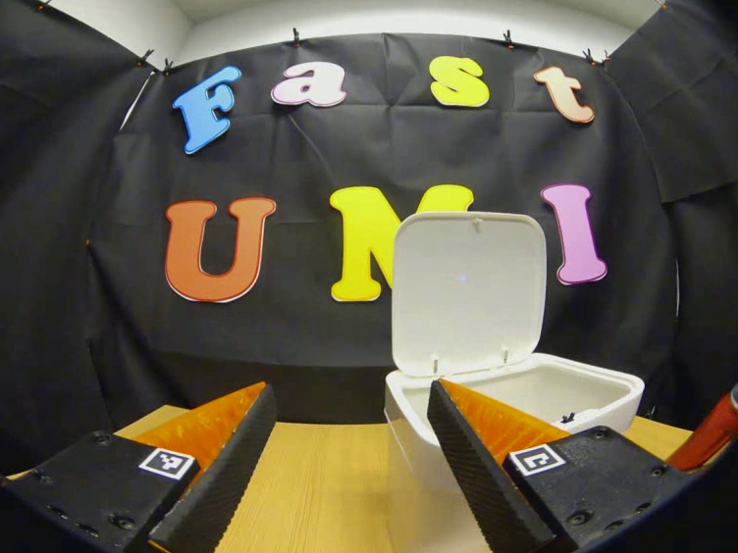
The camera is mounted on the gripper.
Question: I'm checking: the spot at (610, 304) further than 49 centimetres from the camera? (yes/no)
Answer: Yes.

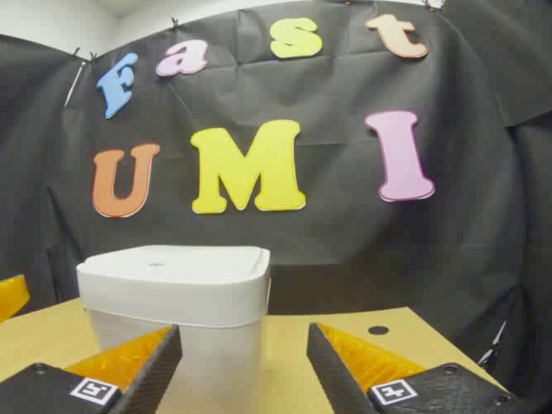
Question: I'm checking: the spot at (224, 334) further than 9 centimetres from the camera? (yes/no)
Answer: Yes.

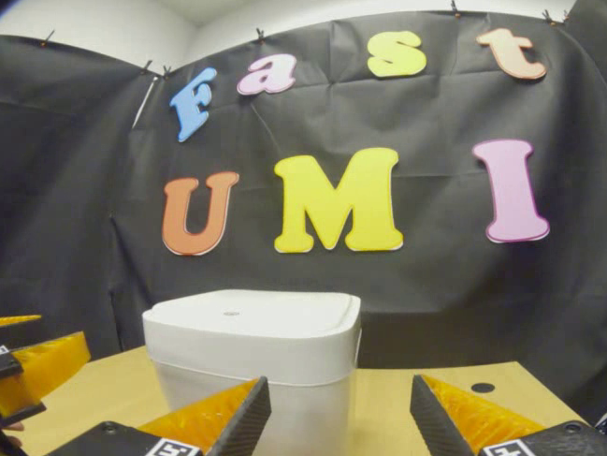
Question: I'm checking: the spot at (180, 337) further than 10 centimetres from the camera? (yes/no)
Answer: Yes.

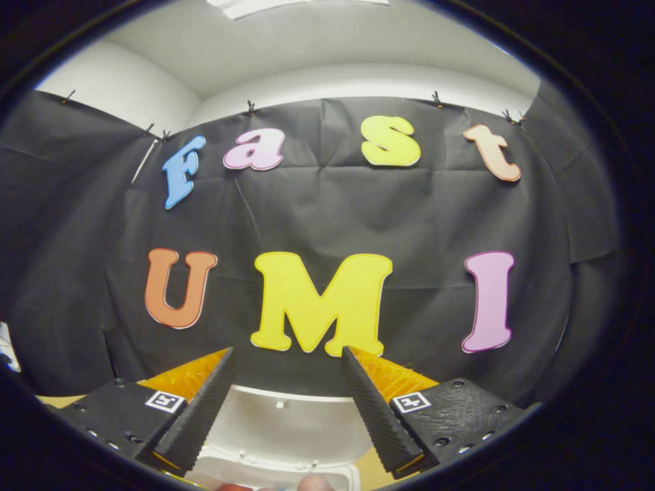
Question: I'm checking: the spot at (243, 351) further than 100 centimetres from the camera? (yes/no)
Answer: No.

